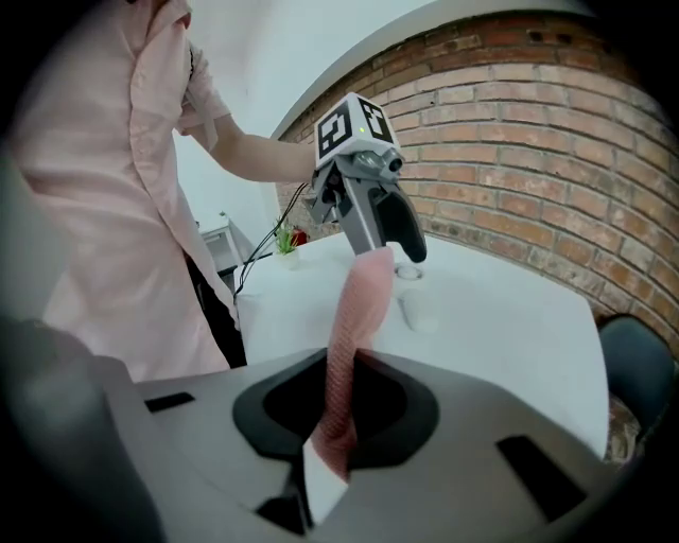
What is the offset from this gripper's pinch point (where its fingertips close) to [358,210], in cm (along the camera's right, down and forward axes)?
(2.4, -10.4, 3.0)

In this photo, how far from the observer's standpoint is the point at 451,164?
0.364 metres

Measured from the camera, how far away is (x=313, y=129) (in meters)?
0.817

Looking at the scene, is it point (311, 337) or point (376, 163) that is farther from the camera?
point (311, 337)

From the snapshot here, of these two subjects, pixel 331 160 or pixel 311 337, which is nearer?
pixel 331 160

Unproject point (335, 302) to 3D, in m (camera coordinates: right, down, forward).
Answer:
(-0.006, 0.061, 0.278)

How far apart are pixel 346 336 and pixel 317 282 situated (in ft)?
0.827

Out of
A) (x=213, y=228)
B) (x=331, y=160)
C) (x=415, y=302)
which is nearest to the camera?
(x=331, y=160)

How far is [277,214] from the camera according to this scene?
210.7cm

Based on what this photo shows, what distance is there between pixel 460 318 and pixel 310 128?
4.019 feet

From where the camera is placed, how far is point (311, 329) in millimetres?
231

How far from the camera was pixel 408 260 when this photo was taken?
39.0 cm

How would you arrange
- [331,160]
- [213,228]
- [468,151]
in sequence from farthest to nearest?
[213,228], [468,151], [331,160]

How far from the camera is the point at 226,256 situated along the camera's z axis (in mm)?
1844

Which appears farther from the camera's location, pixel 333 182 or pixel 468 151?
pixel 468 151

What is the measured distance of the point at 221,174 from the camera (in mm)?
1559

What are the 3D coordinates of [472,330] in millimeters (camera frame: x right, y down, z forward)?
(193, 90, 184)

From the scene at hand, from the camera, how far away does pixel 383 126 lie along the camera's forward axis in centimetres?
14.3

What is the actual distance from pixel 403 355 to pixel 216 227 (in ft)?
6.171

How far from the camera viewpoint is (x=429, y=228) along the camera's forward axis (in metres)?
0.509

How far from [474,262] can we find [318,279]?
39.7 cm

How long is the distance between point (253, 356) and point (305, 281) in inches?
7.42

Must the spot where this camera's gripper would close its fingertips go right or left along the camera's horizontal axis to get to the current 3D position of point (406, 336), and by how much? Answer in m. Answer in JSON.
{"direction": "right", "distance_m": 0.099}

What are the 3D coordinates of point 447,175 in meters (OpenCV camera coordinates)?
(0.324, -0.279, 0.389)

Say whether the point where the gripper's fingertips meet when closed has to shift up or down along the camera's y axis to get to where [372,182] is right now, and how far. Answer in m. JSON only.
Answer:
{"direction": "up", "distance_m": 0.148}

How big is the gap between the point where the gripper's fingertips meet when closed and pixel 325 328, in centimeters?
12.9

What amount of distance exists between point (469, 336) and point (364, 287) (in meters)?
0.198
